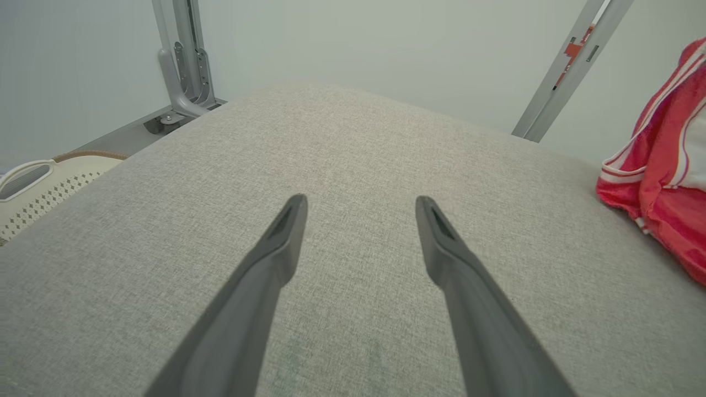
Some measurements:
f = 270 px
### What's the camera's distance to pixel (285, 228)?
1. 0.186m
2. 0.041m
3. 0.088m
3. 0.088m

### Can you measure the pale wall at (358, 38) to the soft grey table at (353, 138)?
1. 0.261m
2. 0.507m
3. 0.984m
2. 0.507m

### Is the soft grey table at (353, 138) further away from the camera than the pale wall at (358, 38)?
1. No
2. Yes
1. No

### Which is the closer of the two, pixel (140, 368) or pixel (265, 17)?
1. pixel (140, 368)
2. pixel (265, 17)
1. pixel (140, 368)

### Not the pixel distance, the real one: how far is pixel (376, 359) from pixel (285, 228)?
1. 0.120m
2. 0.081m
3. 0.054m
1. 0.120m

